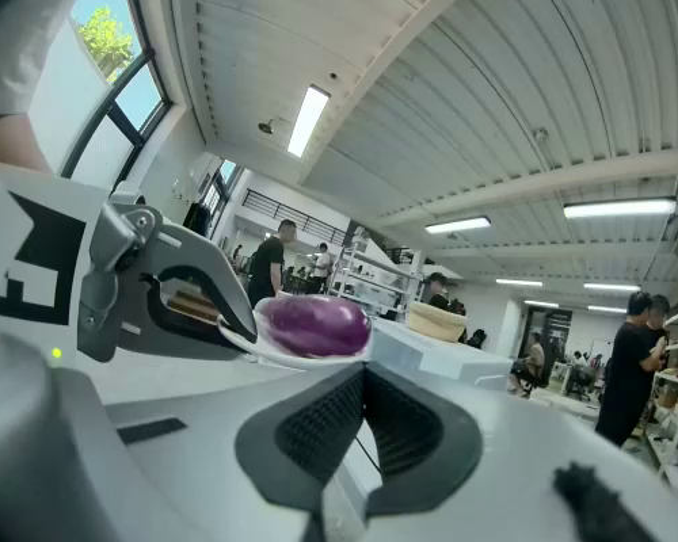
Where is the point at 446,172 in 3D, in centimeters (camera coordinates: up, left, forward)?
(117.6, -126.3, 206.4)

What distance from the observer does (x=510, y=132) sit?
1.164 meters

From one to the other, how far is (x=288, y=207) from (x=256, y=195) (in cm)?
80.0

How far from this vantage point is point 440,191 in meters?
2.479

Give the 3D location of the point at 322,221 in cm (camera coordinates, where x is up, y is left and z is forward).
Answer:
(114.9, 40.7, 469.9)

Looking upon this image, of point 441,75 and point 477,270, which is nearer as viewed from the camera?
point 441,75

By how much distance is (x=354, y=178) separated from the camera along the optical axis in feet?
9.418

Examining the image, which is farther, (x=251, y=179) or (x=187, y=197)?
(x=251, y=179)

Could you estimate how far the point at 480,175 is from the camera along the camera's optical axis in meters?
1.841

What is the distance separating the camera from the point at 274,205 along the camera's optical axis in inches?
180.12

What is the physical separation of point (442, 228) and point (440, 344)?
8.890 ft

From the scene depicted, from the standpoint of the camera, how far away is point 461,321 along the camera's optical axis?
55.0 centimetres

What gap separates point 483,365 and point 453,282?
521.7 centimetres

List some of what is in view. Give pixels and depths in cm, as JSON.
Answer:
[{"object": "eggplant", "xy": [315, 325], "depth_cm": 12.9}]

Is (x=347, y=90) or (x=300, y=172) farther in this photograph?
(x=300, y=172)

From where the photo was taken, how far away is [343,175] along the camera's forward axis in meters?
2.887

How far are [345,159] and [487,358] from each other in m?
2.728

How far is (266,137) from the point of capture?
2.658 m
